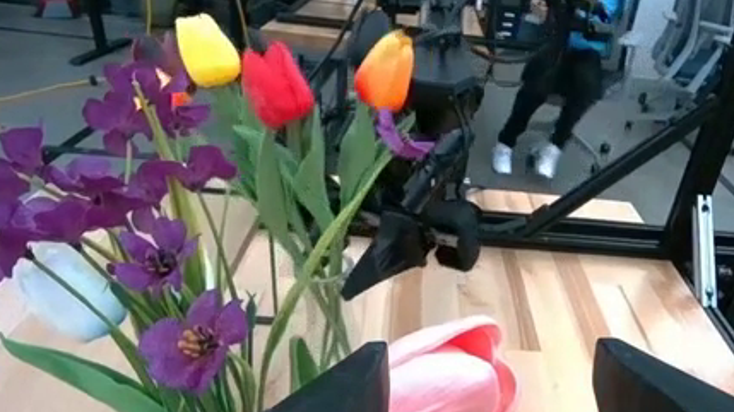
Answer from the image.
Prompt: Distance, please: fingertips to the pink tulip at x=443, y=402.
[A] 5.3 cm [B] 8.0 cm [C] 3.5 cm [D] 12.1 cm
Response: C

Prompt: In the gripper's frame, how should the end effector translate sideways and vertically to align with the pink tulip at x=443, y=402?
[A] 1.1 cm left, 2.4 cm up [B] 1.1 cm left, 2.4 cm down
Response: B

